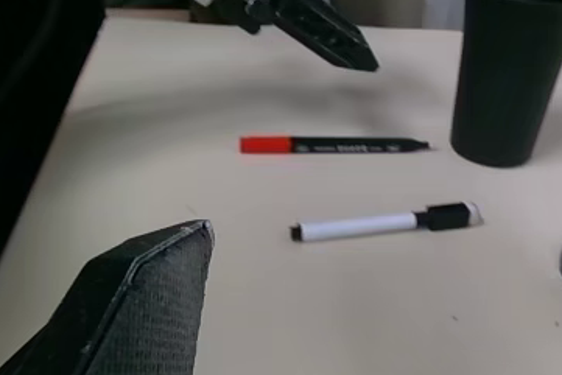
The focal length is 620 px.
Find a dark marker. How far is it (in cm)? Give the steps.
Location: (333, 143)
Edge pixels: (240, 145), (428, 145)
Apparent size = 428 − 240 = 188 px
Real size ≈ 13.0 cm
Distance = focal length × real size / apparent size = 620 × 13.0 / 188 = 42.9 cm
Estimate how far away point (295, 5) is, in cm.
40.0
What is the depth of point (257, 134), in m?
0.429
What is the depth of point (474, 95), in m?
0.407
